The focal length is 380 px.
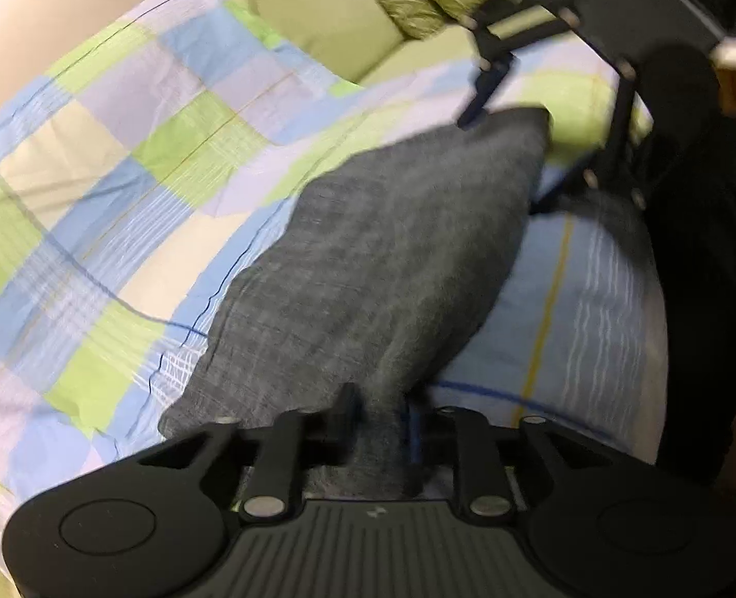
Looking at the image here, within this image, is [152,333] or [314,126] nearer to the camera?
[152,333]

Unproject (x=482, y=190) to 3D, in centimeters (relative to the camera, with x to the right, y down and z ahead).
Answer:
(5.6, -5.4, 17.8)

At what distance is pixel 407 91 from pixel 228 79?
32.2 cm

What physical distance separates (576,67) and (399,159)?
20.9cm

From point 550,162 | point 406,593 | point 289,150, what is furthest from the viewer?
point 289,150

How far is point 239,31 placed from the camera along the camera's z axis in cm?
53.5

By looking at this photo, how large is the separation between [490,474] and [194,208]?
0.555 metres

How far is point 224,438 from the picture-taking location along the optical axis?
8.2cm

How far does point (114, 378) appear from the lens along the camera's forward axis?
1.195 ft

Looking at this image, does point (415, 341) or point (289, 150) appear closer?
point (415, 341)

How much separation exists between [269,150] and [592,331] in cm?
56.3

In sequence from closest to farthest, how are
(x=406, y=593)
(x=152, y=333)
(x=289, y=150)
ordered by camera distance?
1. (x=406, y=593)
2. (x=152, y=333)
3. (x=289, y=150)

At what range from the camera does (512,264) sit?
0.165 metres

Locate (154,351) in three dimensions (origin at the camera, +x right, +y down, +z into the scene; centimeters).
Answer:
(-21.5, 5.2, 34.2)

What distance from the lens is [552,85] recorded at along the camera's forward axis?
26.6 centimetres

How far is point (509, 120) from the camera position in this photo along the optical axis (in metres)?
0.213

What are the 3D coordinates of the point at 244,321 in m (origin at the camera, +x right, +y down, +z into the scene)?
(-0.075, 0.013, 0.226)

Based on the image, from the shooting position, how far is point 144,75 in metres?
0.452

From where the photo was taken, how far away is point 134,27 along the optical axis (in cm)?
42.7

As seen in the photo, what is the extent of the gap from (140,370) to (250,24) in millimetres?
610

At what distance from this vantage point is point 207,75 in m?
0.516

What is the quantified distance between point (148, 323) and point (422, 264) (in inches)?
14.27

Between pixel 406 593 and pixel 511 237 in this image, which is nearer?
pixel 406 593
